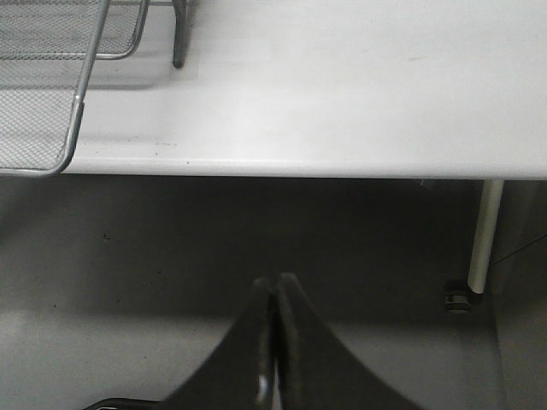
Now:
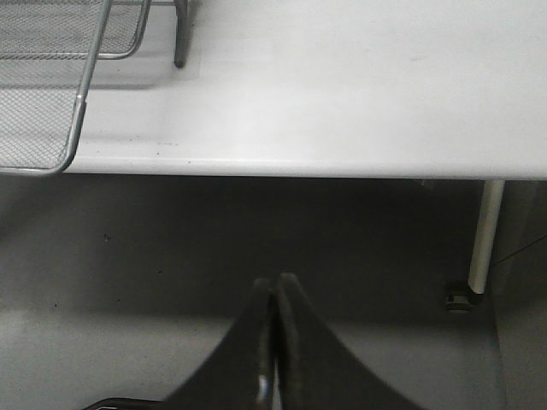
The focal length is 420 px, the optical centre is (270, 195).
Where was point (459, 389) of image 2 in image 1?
[459, 389]
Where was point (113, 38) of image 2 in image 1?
[111, 38]
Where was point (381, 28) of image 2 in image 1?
[380, 28]
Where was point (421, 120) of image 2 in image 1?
[421, 120]
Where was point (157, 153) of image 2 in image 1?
[156, 153]
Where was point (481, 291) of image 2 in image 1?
[481, 291]
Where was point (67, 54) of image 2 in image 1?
[65, 54]
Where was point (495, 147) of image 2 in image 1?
[494, 147]
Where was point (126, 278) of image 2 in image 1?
[125, 279]
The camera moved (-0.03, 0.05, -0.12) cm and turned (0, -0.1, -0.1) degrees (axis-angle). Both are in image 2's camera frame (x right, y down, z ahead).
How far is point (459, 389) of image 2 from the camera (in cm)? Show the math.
Same point in image 1: (459, 389)
Lens distortion: small
Corrected for the turn = (459, 389) rotated by (0, 0.1, 0.1) degrees = (460, 389)
Shift in x = 460 - 459 = 1 px, too small to triangulate
Depth ~ 96.3 cm
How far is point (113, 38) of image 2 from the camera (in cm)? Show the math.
Same point in image 1: (111, 38)
Lens distortion: small
Corrected for the turn = (111, 38) rotated by (0, 0.1, 0.1) degrees = (112, 38)
Shift in x = 112 - 113 = -1 px, too small to triangulate
Depth ~ 45.0 cm
